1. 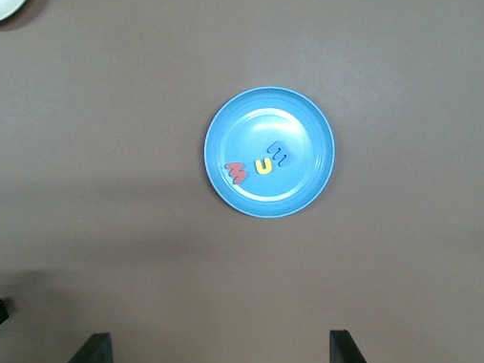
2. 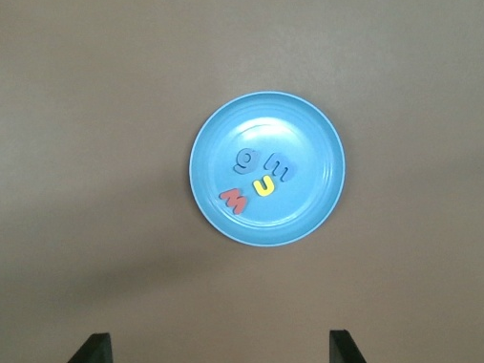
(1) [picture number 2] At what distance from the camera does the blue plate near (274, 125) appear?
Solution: Looks like 18.8 in.
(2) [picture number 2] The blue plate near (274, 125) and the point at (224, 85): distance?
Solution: 3.2 in
